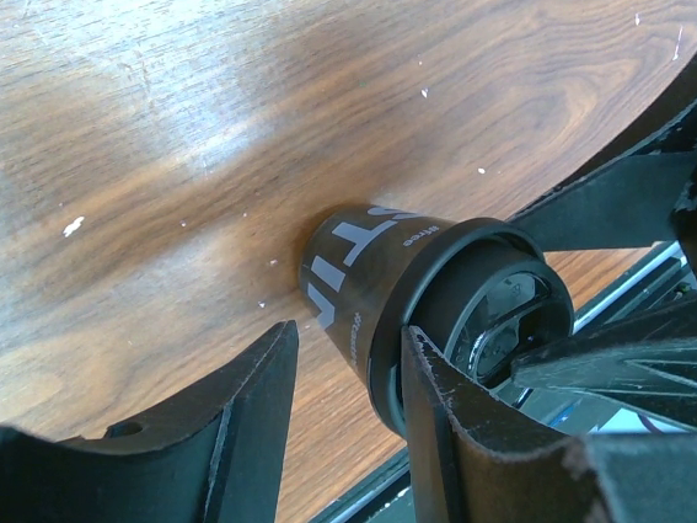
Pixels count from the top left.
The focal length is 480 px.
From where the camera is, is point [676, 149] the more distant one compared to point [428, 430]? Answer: yes
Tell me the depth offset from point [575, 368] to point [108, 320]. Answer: 5.7 cm
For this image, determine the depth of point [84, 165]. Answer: 18.3 cm
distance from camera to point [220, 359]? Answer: 23.8 cm
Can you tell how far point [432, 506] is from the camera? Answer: 7.9 cm
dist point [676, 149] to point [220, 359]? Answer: 21.3 cm
